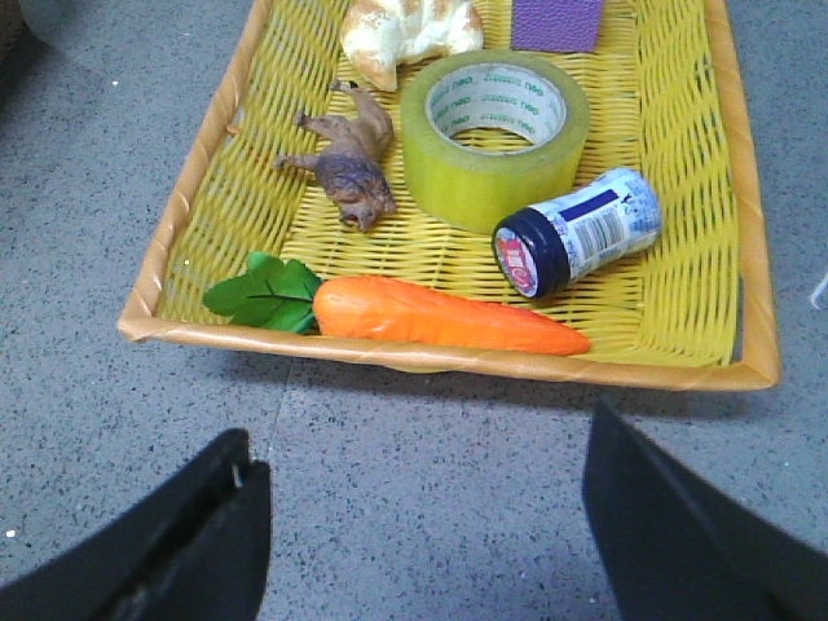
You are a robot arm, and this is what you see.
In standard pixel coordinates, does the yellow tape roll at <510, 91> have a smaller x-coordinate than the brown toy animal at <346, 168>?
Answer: no
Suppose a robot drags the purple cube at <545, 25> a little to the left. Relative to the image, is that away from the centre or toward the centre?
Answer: toward the centre
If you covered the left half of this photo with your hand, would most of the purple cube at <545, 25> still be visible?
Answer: yes
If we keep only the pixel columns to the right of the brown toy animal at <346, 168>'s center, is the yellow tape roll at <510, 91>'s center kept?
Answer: yes
